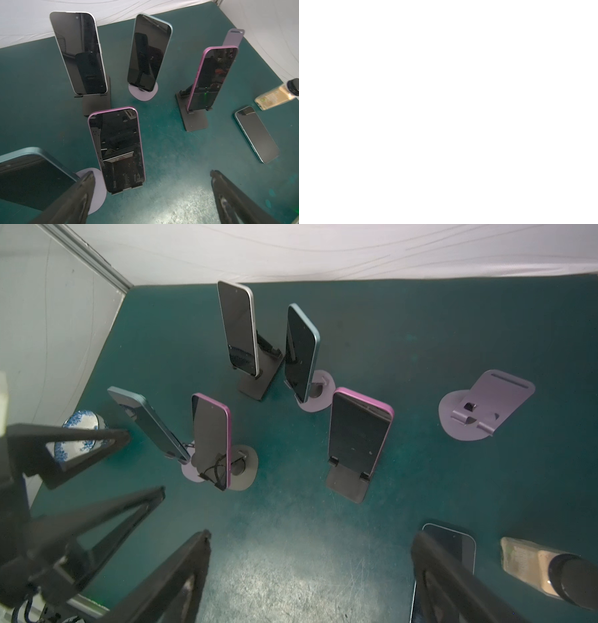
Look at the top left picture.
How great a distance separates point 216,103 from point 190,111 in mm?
130

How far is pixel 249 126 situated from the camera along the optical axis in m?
0.365

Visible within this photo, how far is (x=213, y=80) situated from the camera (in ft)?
0.856

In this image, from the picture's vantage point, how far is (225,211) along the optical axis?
0.268 ft

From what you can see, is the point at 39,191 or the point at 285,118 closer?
the point at 39,191

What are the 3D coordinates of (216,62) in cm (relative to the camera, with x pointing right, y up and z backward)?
(12.6, 8.8, -23.1)

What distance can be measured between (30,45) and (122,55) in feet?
0.903

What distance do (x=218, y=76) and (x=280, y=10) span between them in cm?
44.6

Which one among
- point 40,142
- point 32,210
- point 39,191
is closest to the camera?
point 39,191

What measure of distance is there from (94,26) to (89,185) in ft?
0.774

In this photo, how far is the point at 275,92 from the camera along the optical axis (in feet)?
1.116

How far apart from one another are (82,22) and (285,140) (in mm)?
594

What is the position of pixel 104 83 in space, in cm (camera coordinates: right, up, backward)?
(-10.0, 6.0, -28.3)

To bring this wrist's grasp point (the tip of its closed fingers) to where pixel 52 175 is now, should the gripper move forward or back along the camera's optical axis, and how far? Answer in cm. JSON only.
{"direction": "forward", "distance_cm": 6.3}

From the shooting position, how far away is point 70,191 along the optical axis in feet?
0.246

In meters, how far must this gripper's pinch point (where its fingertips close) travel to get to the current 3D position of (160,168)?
0.233

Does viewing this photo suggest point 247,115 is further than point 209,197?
Yes

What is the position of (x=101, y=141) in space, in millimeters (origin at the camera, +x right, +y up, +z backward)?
(-73, -41, -195)

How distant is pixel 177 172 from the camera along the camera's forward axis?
313 millimetres

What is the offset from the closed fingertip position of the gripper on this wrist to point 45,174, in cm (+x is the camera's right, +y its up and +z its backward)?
(-12.3, -2.1, -5.7)

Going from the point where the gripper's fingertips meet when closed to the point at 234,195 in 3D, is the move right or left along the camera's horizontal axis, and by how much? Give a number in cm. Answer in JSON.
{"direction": "right", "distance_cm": 4.7}

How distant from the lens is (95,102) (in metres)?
0.340

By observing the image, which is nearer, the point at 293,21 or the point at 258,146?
the point at 258,146

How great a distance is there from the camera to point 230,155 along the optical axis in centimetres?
34.1

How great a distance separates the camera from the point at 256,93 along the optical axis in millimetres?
416

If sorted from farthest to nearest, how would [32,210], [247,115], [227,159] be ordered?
[247,115] → [227,159] → [32,210]

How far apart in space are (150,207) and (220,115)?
299mm
